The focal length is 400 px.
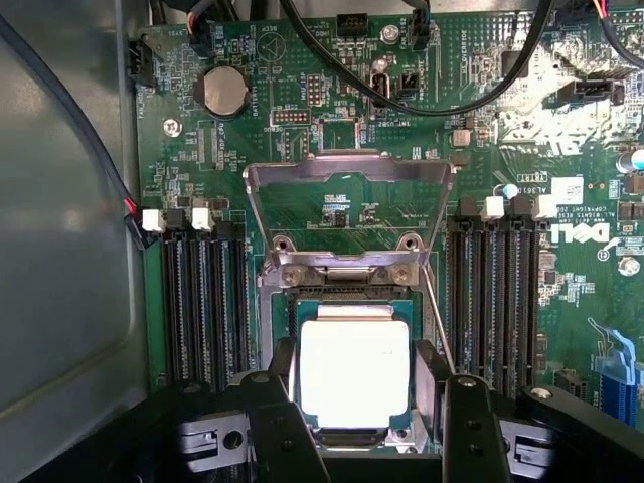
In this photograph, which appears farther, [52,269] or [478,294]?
[478,294]

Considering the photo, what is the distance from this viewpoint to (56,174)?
0.420ft

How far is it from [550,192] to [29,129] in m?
0.19

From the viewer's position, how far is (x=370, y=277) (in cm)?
16.8

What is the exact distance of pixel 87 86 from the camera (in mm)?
144

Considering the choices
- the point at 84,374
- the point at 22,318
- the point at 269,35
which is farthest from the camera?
the point at 269,35

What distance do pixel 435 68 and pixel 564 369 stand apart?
143 mm

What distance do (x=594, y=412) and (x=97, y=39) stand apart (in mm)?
200

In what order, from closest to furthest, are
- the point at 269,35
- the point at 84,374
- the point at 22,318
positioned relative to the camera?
the point at 22,318
the point at 84,374
the point at 269,35

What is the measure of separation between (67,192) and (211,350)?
8.7cm

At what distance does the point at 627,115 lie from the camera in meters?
0.16

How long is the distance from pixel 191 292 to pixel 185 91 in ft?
0.29

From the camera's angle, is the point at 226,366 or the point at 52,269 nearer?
the point at 52,269

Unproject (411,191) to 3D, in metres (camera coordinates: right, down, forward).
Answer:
(0.039, -0.023, 0.171)

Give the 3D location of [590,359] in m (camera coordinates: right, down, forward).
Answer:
(0.118, 0.050, 0.173)

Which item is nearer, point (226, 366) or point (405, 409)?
point (405, 409)

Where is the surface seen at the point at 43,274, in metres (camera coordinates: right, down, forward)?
(-0.086, 0.009, 0.122)

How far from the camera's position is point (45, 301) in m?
0.12

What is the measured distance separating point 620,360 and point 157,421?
0.572 ft

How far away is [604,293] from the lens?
6.69 inches

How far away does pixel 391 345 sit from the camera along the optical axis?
0.14 m

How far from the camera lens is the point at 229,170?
174mm

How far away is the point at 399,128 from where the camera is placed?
0.17 meters
